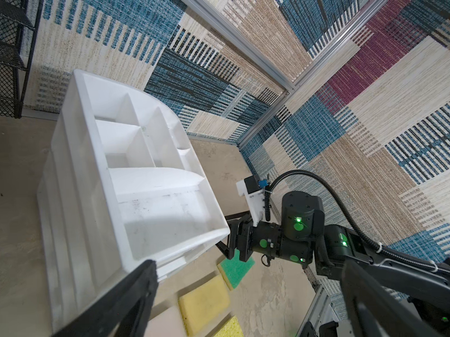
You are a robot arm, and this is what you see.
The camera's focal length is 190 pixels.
camera-to-sponge near [205, 302] distance: 16.5 inches.
physical length of the sponge near [205, 302]: 4.5 inches.
